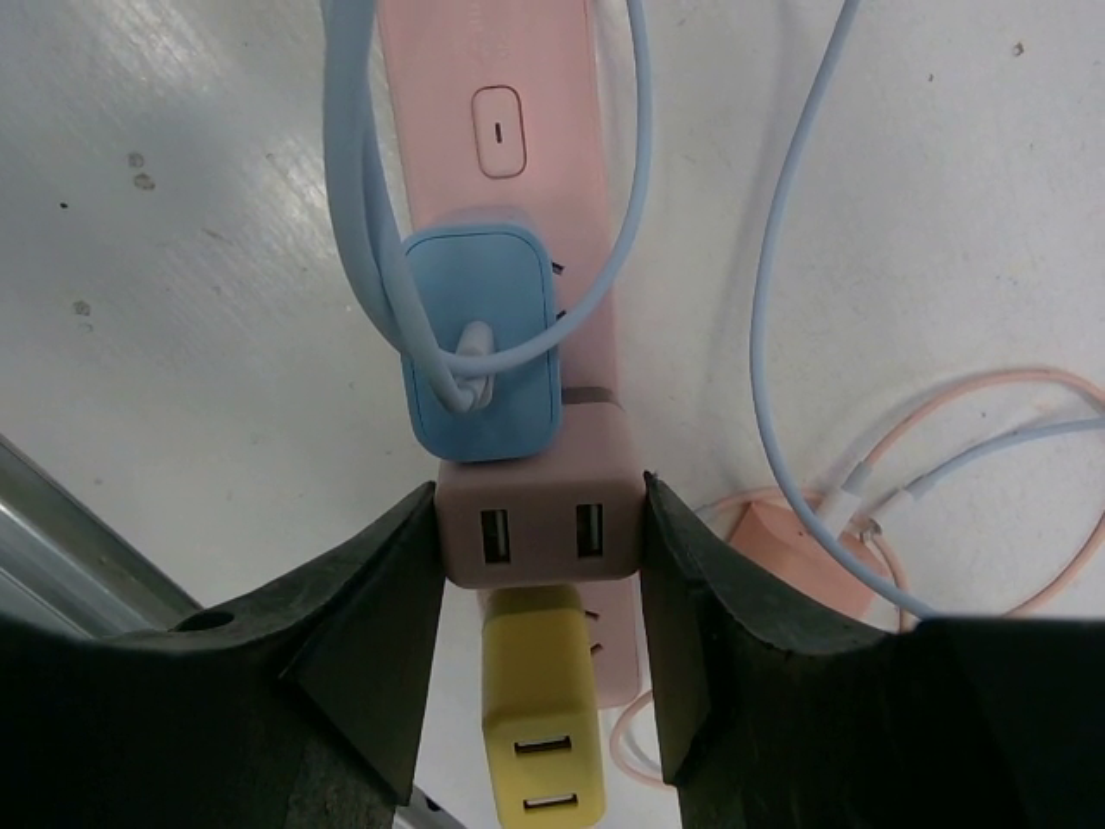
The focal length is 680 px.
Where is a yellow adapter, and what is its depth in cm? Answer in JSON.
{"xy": [543, 741], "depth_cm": 14.8}
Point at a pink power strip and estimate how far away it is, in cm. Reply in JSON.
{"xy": [492, 82], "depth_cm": 14.2}
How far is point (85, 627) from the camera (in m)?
0.212
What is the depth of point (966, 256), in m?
0.190
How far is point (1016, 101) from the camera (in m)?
0.176
